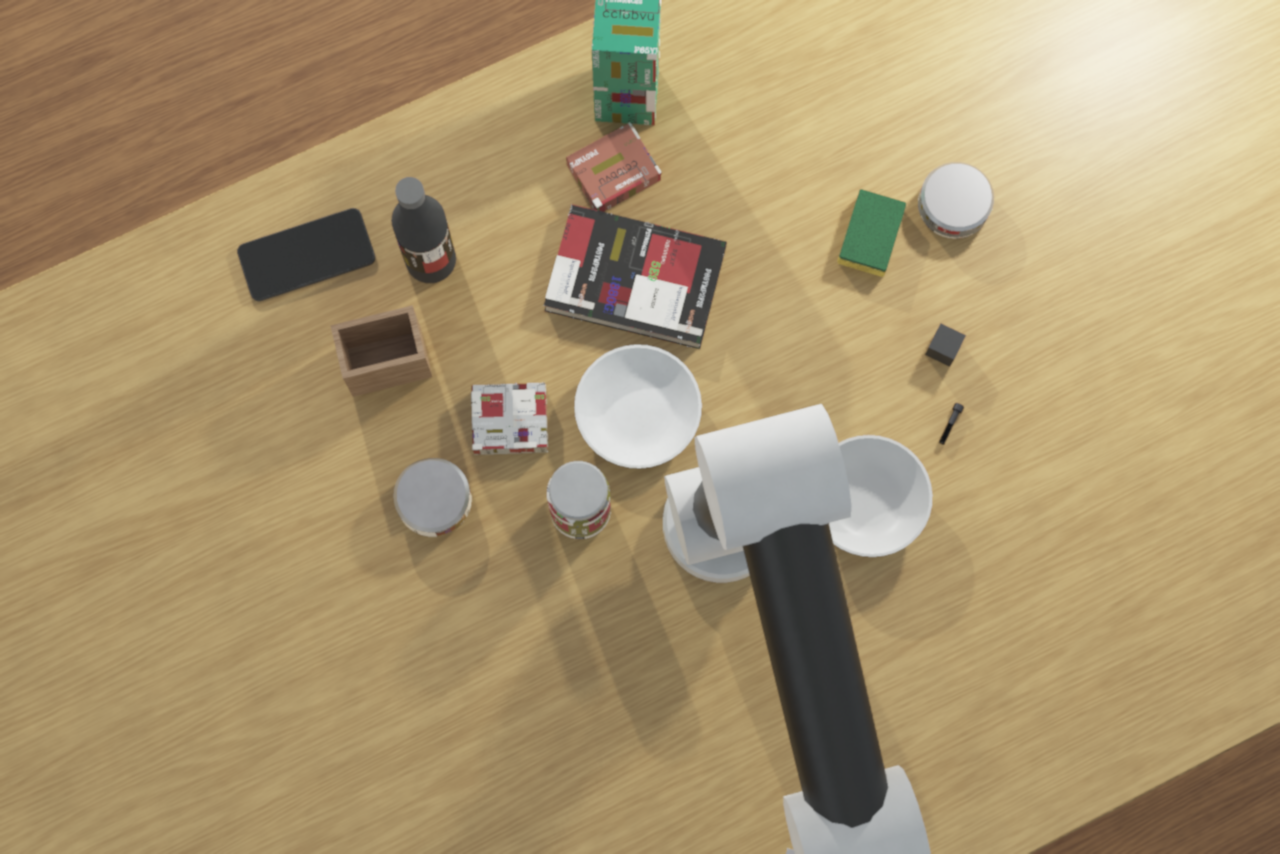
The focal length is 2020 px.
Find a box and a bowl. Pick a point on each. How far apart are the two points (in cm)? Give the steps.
Box: pixel (613, 168), depth ≈ 235.7 cm
Bowl: pixel (638, 406), depth ≈ 231.5 cm
Difference in the image plane ≈ 27.9 cm
Depth difference = 235.7 - 231.5 = 4.2 cm
Distance = √(difference in the image plane² + depth difference²) = √(27.9² + 4.2²) = 28.2 cm
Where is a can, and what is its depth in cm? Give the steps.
Position in the image: (432, 497)
Edge pixels: (415, 462), (450, 531)
Span in the image = √((450 - 415)² + (531 - 462)²) = 77 px
Real span ≈ 8.8 cm
Distance from the camera = focal length × real span / span in the image = 2020 × 8.8 / 77 = 230.9 cm
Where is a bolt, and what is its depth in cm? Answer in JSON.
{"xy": [951, 422], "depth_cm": 230.6}
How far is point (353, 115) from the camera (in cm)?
336.7
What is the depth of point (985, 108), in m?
2.41
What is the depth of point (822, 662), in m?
1.73
